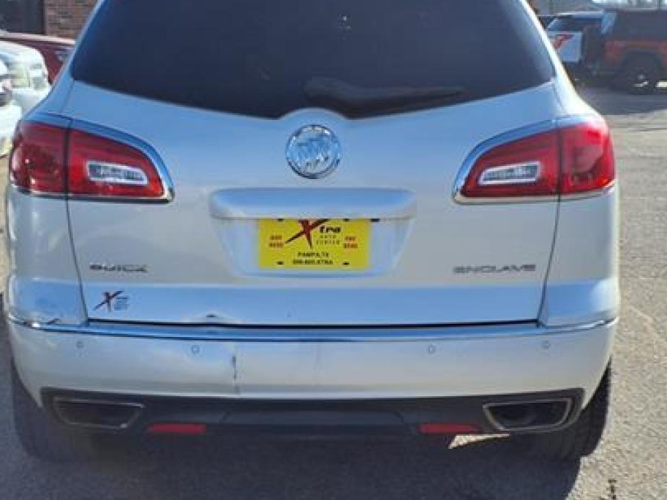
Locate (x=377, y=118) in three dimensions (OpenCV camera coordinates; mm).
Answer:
(126, -383, 2812)

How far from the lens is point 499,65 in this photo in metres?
2.94

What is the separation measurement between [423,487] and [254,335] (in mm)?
1146

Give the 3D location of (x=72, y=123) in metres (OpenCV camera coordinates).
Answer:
(-0.77, -0.37, 2.84)

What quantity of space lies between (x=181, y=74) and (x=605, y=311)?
1.46 meters

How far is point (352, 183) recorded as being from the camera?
2.76m

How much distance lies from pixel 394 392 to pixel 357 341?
19 cm

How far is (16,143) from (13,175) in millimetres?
98

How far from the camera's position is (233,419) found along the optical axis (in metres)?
2.85

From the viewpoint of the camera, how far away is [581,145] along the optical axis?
289 centimetres

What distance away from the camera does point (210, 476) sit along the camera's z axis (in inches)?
142

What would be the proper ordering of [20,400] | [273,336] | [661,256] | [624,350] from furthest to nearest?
[661,256]
[624,350]
[20,400]
[273,336]

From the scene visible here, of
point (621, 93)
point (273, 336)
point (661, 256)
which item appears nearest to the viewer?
point (273, 336)

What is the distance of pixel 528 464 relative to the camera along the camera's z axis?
147 inches

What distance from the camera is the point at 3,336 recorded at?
508 cm

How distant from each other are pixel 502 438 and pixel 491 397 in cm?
113

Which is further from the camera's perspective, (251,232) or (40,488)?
(40,488)

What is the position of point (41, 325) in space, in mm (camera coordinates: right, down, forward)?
(-872, 226, 2878)

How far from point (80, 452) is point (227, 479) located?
546mm

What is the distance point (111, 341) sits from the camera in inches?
110

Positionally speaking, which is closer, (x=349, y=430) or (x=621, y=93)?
(x=349, y=430)

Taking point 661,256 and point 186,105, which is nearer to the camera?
point 186,105

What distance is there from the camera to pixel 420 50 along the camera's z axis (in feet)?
9.58
